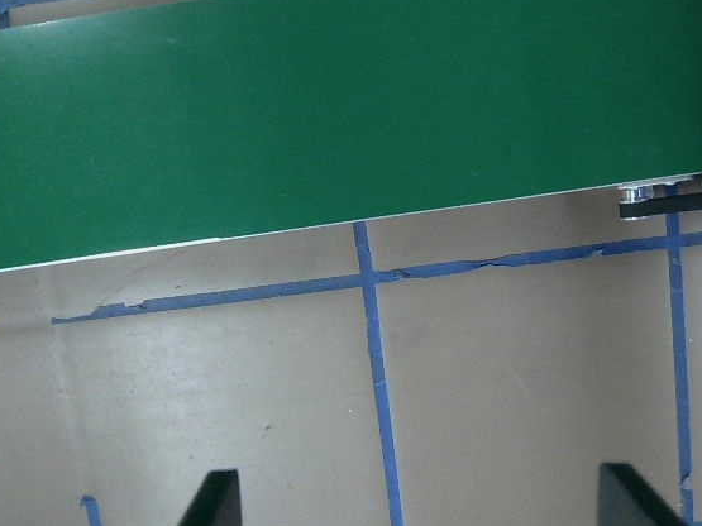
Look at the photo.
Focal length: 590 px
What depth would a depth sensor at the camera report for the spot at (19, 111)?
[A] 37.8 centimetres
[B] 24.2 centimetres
[A] 37.8 centimetres
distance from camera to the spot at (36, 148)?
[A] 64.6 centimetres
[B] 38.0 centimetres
[B] 38.0 centimetres
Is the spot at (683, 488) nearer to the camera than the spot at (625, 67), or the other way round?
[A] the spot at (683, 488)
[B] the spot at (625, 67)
[B] the spot at (625, 67)
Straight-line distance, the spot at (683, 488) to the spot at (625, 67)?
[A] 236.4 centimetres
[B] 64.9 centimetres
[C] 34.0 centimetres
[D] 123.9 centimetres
[C] 34.0 centimetres
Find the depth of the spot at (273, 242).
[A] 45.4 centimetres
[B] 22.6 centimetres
[A] 45.4 centimetres
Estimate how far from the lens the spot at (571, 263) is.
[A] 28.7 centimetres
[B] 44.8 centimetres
[B] 44.8 centimetres
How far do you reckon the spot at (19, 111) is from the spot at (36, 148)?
2.5 centimetres.
